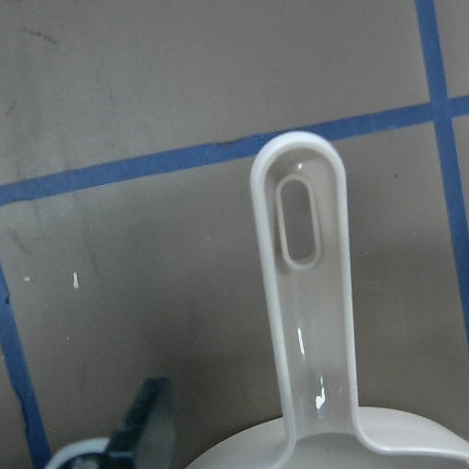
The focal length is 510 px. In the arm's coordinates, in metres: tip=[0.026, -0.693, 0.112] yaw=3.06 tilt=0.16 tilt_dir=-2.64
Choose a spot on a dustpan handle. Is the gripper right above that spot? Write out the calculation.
Dustpan handle: at (302, 281)
Where the gripper would land: (305, 345)
Offset right in the image ≈ -0.002 m
Offset up in the image ≈ 0.027 m
Image right, in the arm's axes = (cos(yaw), sin(yaw)) = (cos(3.06), sin(3.06)) = (-0.997, 0.082)
Image up, in the arm's axes = (-sin(yaw), cos(yaw)) = (-0.082, -0.997)
Move = offset right × image right + offset up × image up = -0.002 × (-0.997, 0.082) + 0.027 × (-0.082, -0.997) = (0.000, -0.027) m
Target = tip + move = (0.026, -0.693) + (0.000, -0.027) = (0.026, -0.720) m
Distance to move = √(0.000² + (-0.027)²) = 0.027 m
Lined up (within 0.02 m)? 0.027 ≥ 0.02, so no
